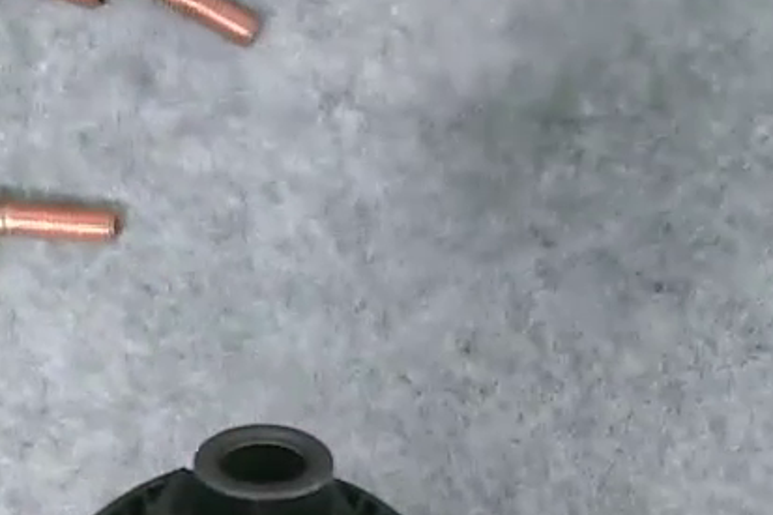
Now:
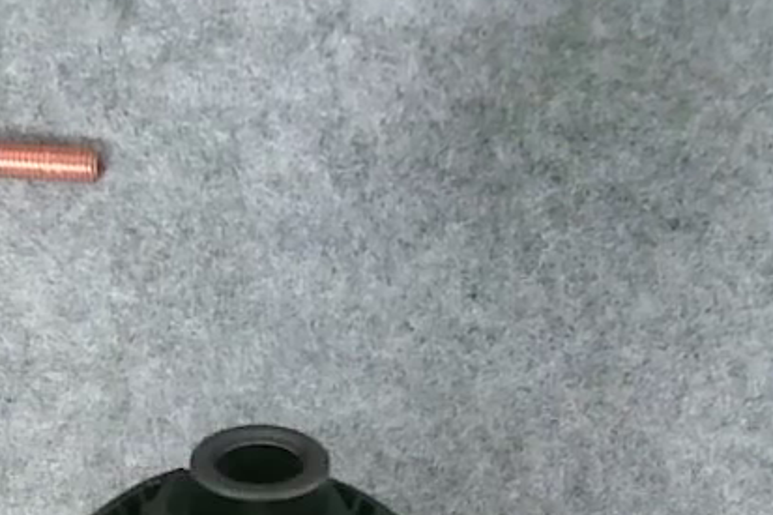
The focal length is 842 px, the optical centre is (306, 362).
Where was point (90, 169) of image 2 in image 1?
[108, 230]
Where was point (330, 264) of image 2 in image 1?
[333, 322]
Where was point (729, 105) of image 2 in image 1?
[709, 178]
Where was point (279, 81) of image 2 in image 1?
[288, 152]
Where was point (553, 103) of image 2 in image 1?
[544, 176]
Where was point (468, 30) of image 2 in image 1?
[465, 109]
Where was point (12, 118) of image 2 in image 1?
[36, 183]
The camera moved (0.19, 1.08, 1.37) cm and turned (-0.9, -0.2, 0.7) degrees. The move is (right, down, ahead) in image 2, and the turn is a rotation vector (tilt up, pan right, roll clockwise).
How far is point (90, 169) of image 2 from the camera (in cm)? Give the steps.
Match in image 1: (108, 230)
Lens distortion: small
Without the rotation = (108, 230) rotated by (0.9, 0.2, -0.7) degrees = (109, 219)
Disparity in y = 219 - 169 = 50 px
Pixels from centre = 219 - 362 = -143 px
Depth = (focal length × move down - pixels from centre × move ahead) / disparity = (842 × 1.08 - (-143) × 1.37) / 50 = (909.36 - (-195.91)) / 50 = 1105.27 / 50 = 22.1 cm
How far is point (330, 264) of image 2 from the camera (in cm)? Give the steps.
Match in image 1: (333, 322)
Lens distortion: small
Without the rotation = (333, 322) rotated by (0.9, 0.2, -0.7) degrees = (335, 308)
Disparity in y = 308 - 264 = 44 px
Pixels from centre = 308 - 362 = -54 px
Depth = (focal length × move down - pixels from centre × move ahead) / disparity = (842 × 1.08 - (-54) × 1.37) / 44 = (909.36 - (-73.98)) / 44 = 983.34 / 44 = 22.3 cm
